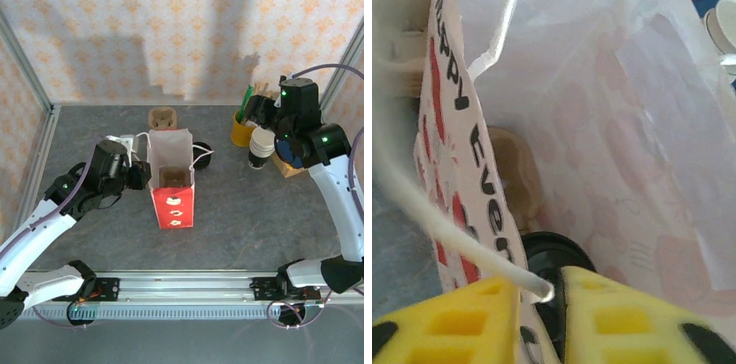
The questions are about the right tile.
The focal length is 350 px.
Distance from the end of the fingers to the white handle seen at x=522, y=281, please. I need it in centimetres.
1.2 centimetres
